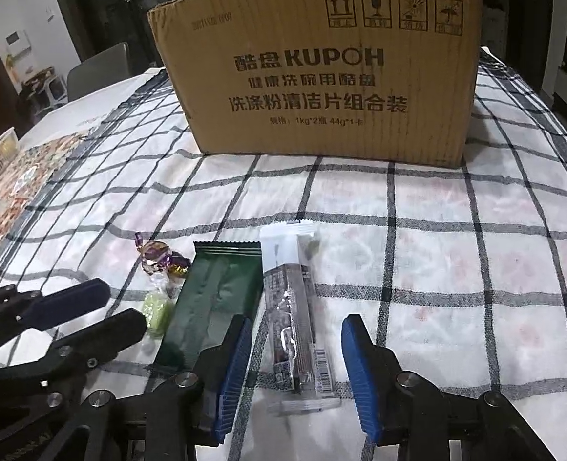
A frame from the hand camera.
1. Give the 3D distance separating the green pouch at (214, 296) and the cardboard box at (331, 66).
Approx. 16.0 cm.
2. How far would I have to move to get from pixel (484, 63) to pixel (519, 394) in a straight line?
Approx. 49.5 cm.
3. Pixel (519, 394) is how far from the camera?
Approx. 9.7 cm.
4. Depth estimate for the cardboard box at (331, 66), please.
Approx. 17.5 cm.
5. How far off is pixel (510, 179) from whoever took this picture?
Approx. 18.8 cm.
6. Let me know the depth of the green pouch at (214, 296).
Approx. 16.1 cm.
7. Which one's nearer, pixel (386, 330) or pixel (223, 281)?
Pixel (386, 330).
